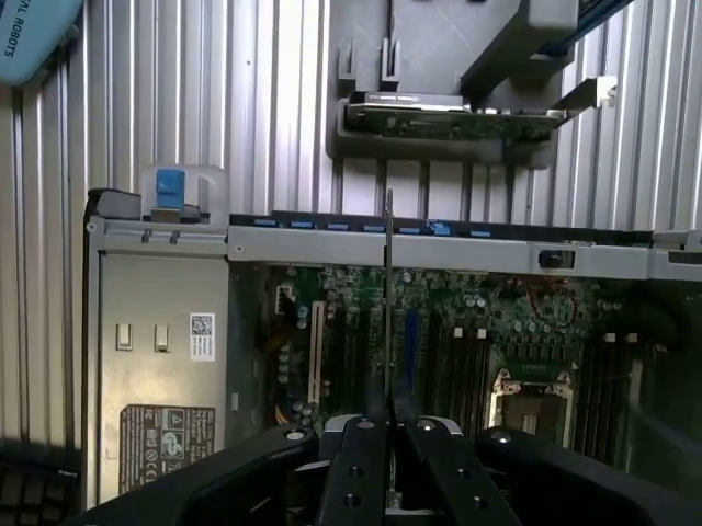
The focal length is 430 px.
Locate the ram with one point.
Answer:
[388,285]

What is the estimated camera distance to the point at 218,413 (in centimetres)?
23.2

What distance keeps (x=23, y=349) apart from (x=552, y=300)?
47.7cm

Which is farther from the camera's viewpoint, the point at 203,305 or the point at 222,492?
the point at 203,305

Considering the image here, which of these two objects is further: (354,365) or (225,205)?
(354,365)

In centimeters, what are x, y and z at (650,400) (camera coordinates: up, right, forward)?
(-11.7, 26.5, 37.5)

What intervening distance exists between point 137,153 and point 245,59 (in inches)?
4.94

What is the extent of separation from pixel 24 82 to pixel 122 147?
82 mm

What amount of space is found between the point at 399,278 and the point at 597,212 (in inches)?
7.85

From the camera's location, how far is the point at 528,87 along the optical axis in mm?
384

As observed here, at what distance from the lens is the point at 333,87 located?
0.380 m

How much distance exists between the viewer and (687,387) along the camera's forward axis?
0.337 metres

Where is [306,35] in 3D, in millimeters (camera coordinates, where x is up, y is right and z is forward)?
(205, -38, 377)

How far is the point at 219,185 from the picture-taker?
25.5 centimetres

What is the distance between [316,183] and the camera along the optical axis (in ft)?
1.266

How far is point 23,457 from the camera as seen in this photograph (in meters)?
0.391

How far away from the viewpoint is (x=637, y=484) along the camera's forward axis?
80 millimetres

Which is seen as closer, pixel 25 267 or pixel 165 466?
pixel 165 466
